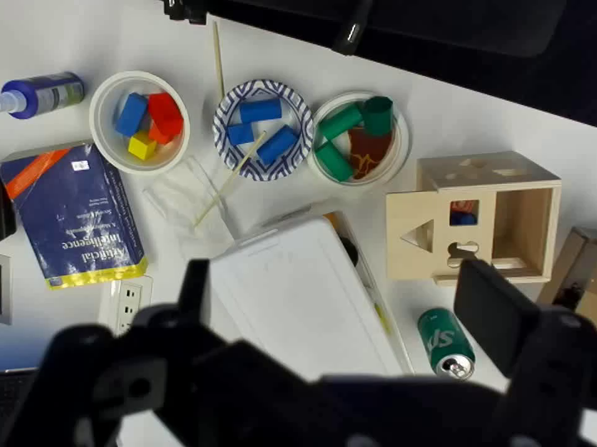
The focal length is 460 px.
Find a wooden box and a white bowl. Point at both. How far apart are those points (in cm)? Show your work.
Wooden box: at (487, 227), depth ≈ 59.4 cm
White bowl: at (97, 117), depth ≈ 69.2 cm
Offset in the image plane ≈ 56.4 cm
Depth offset = 69.2 - 59.4 = 9.8 cm
Straight-line distance = √(offset in the image plane² + depth offset²) = √(56.4² + 9.8²) = 57.2 cm
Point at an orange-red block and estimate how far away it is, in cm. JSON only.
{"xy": [161, 135], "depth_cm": 69.5}
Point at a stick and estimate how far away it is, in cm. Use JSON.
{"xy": [232, 177], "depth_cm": 72.2}
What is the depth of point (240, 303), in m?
0.665
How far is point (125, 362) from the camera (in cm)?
11.0
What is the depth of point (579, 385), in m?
0.086
